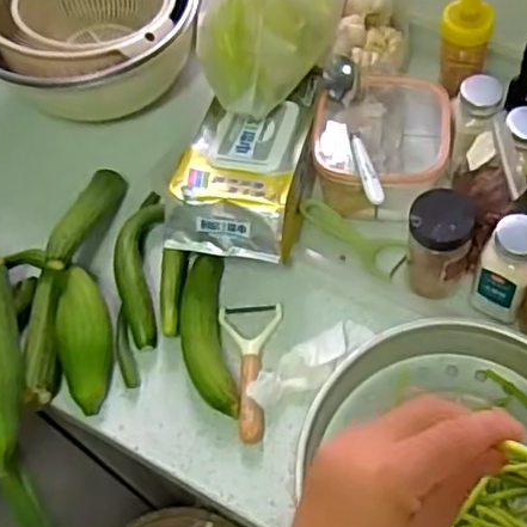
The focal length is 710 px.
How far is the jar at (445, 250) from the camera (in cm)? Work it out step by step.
Edges: (443, 187), (438, 298)
Real span ≈ 10.7 cm
Span in pixels = sqrt((443 - 438)^2 + (298 - 187)^2) = 111 px
Distance = focal length * real span / span in pixels = 710 * 10.7 / 111 = 68.4 cm
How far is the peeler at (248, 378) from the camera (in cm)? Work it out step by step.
Edges: (228, 309), (239, 436)
Real span ≈ 11.9 cm
Span in pixels = sqrt((239 - 228)^2 + (436 - 309)^2) = 127 px
Distance = focal length * real span / span in pixels = 710 * 11.9 / 127 = 66.5 cm
